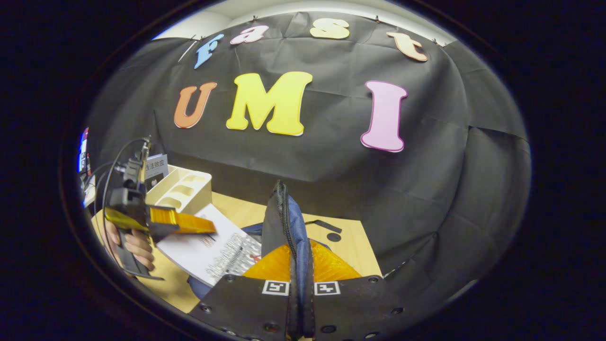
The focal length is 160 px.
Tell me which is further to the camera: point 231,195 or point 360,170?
point 231,195

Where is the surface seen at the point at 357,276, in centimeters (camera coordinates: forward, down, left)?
(7.6, 6.5, -3.6)

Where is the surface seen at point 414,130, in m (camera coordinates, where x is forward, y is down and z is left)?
(0.426, -0.230, -0.425)

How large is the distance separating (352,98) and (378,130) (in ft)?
0.532

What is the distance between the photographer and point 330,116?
509 millimetres

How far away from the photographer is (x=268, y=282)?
2.62 inches

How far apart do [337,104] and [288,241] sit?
0.548 metres

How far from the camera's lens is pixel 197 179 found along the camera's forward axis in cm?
45.6

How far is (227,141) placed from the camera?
0.630 meters

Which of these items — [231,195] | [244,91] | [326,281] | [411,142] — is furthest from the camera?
[231,195]

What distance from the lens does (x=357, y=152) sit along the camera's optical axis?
522 millimetres

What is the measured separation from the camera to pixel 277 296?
0.179ft

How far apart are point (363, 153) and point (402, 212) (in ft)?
1.116

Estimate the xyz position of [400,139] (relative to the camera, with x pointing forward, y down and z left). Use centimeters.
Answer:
(44.7, -18.1, -35.6)

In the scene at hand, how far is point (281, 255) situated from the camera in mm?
112

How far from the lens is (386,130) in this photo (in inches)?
17.83

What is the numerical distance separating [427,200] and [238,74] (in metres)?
1.071

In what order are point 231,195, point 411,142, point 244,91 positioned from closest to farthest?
point 411,142 → point 244,91 → point 231,195

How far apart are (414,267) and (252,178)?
99.0cm

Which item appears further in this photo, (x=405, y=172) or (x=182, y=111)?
(x=182, y=111)

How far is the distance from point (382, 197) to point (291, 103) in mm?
555

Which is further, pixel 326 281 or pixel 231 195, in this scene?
pixel 231 195

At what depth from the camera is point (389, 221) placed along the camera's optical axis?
59.1 cm
